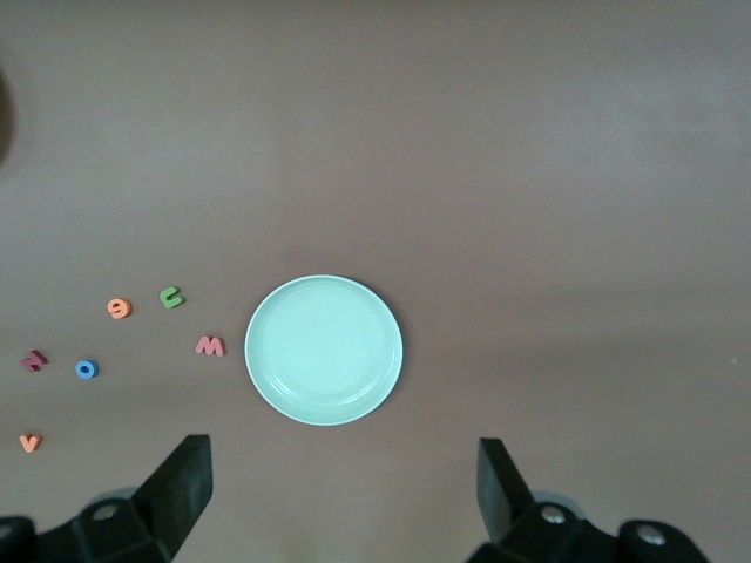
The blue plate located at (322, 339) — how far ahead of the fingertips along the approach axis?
Roughly 0.420 metres.

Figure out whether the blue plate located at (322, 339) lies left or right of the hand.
Left.

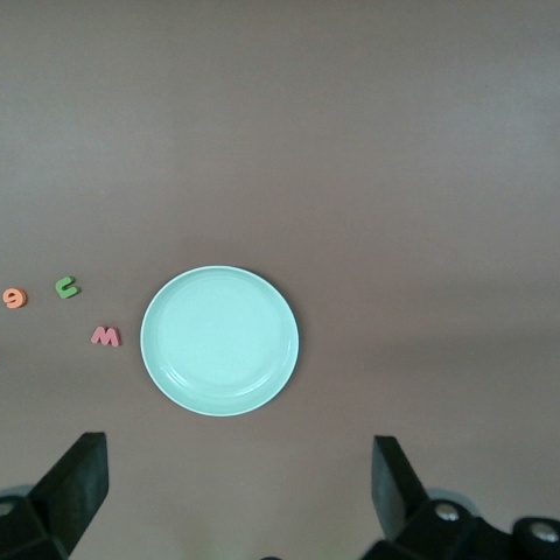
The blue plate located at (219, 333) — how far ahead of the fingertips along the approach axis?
Roughly 0.417 metres.

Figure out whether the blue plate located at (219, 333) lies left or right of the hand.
Left.

